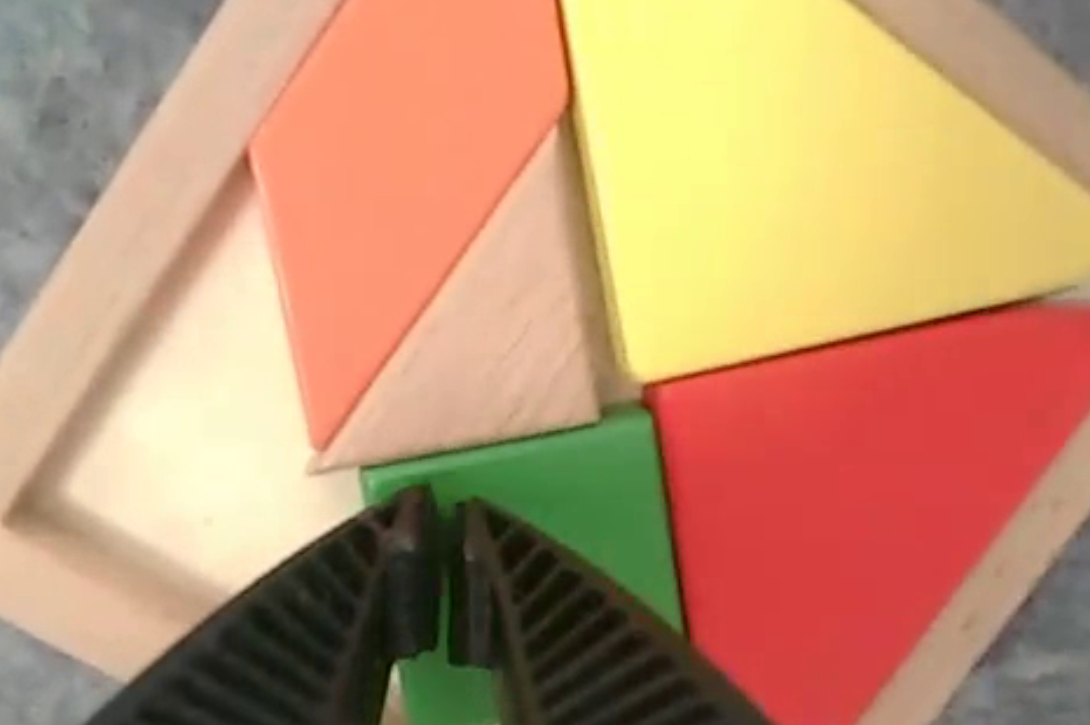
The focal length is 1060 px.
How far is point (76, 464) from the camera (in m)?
0.126
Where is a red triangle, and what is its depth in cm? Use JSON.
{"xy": [878, 496], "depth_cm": 13.1}
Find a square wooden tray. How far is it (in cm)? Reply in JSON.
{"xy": [108, 249], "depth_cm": 11.6}
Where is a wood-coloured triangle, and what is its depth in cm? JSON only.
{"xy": [492, 356], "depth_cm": 12.4}
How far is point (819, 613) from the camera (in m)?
0.133
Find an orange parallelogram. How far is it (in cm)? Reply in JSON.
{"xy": [422, 120], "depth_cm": 11.6}
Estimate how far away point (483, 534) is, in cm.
11.6
